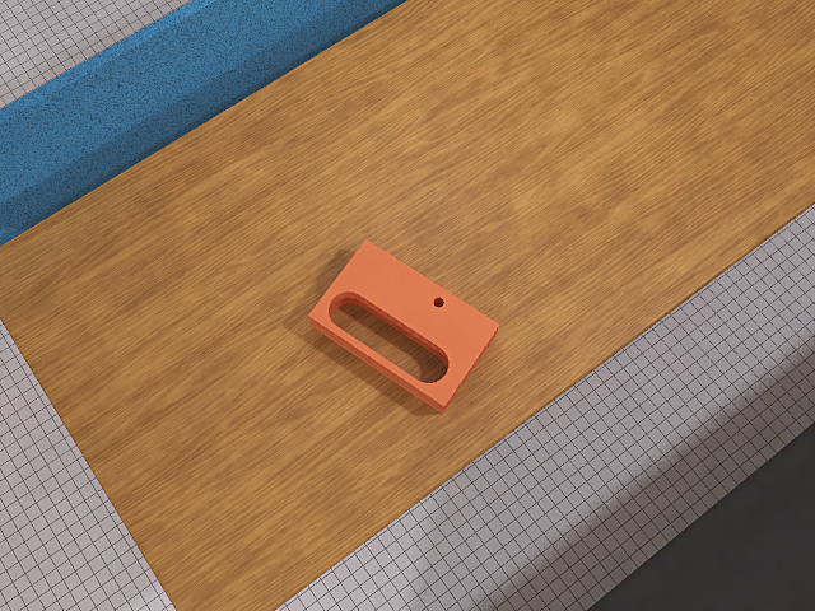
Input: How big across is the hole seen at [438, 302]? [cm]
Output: 1.4 centimeters
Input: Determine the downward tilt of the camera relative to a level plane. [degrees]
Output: 71 deg
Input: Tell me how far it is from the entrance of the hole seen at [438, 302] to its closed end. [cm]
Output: 1.6 centimeters
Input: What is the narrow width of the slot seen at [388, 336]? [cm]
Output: 5.1 centimeters
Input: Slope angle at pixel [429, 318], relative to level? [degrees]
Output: 0 deg
